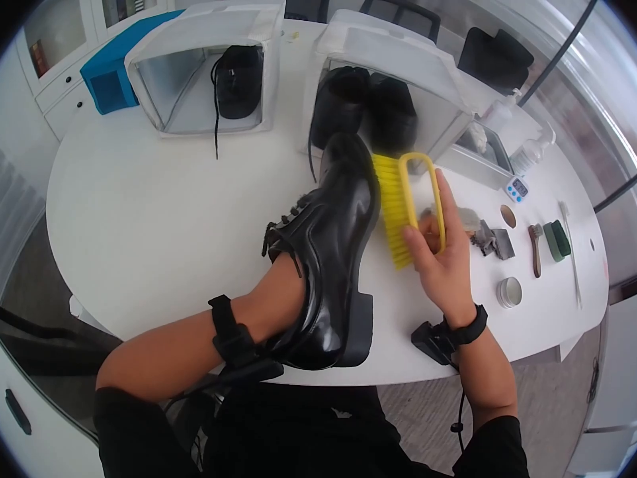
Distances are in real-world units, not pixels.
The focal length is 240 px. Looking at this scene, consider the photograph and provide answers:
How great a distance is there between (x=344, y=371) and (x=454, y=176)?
43.9 cm

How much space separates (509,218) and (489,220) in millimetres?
87

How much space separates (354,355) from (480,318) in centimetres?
17.0

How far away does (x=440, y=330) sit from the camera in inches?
10.57

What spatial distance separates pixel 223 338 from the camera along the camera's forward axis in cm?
19.5

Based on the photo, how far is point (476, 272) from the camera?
1.224 ft

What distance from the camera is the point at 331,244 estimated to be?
0.739ft

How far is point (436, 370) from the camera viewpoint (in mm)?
284

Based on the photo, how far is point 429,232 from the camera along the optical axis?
0.951 ft

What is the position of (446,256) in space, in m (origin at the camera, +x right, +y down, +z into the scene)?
(0.143, 0.019, 0.245)

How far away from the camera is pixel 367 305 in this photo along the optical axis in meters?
0.242

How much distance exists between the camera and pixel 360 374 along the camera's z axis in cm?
27.3

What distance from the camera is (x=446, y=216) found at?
24.8cm

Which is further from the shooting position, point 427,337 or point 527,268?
point 527,268

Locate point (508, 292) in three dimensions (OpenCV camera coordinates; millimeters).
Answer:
(354, 96, 346)

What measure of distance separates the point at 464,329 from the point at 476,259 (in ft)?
0.634

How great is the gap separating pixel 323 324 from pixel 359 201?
133 mm

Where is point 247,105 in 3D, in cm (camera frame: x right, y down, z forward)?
(-13.1, -24.8, 39.1)

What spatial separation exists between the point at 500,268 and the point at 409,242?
0.905 ft
